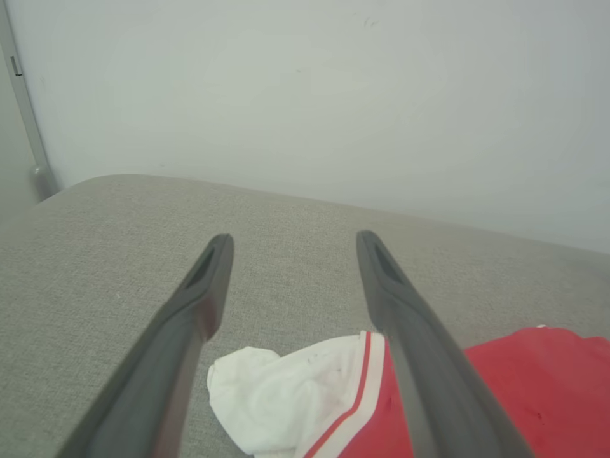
Let me know the depth of the grey vertical rail at (25, 109). No need to be exact.
627 millimeters
Let me know the depth of the spot at (34, 348). No need to be exact.
225 millimeters
Let me know the depth of the spot at (230, 354). No need to be exact.
237 millimeters
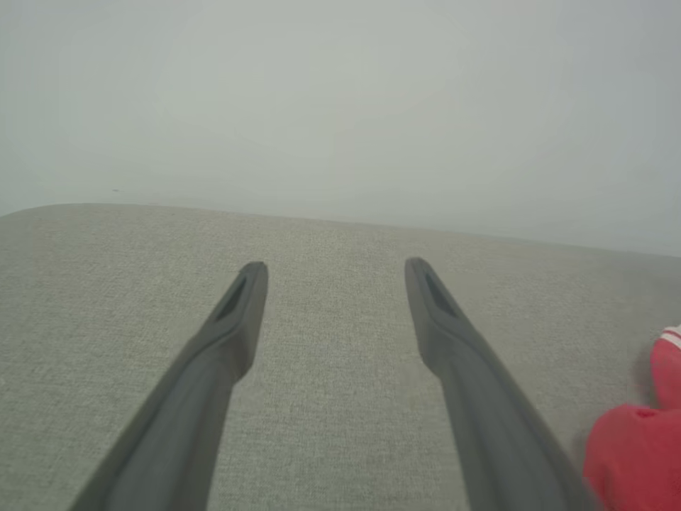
Let me know the depth of the pale wall at (355, 106). No need to be exact.
519 millimeters
Let me know the depth of the spot at (288, 296). No need to be exact.
286 millimeters
Let me know the depth of the spot at (31, 310). No need to be exact.
254 millimeters
